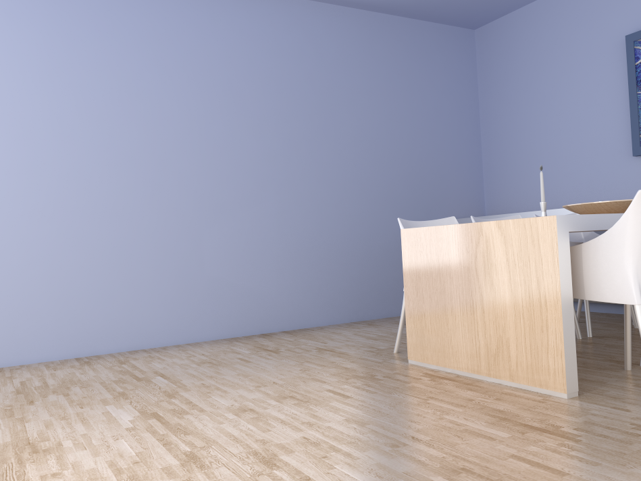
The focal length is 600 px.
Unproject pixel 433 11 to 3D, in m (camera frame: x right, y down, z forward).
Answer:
(1.01, -2.05, 5.34)

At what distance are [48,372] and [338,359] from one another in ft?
5.58

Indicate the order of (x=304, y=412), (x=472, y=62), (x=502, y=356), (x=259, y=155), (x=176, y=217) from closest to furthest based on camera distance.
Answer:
(x=304, y=412)
(x=502, y=356)
(x=176, y=217)
(x=259, y=155)
(x=472, y=62)

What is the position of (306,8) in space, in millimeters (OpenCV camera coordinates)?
(-117, -1917, 4945)

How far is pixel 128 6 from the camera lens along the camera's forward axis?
4233 mm

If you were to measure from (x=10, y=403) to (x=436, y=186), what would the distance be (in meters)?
3.95

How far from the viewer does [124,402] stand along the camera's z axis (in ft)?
8.79

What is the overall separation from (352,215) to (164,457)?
11.1 ft

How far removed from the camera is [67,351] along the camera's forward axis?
156 inches

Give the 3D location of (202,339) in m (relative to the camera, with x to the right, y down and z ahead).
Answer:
(-0.87, 0.73, 4.41)

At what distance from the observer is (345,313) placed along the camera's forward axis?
16.5ft

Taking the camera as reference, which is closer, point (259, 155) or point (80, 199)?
point (80, 199)

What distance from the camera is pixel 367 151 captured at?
5.19 meters

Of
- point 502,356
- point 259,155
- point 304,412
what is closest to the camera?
point 304,412

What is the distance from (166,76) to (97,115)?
580 millimetres

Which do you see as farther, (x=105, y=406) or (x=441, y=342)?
(x=441, y=342)

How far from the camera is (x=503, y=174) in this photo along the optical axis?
5.63 meters

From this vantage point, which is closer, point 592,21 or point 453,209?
point 592,21

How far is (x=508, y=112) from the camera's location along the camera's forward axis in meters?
5.54

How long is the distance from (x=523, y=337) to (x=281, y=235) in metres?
2.57

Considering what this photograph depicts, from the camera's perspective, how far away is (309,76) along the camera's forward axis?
4.93 meters

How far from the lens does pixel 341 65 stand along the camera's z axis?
5.10m

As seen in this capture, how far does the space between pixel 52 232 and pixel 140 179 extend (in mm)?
688
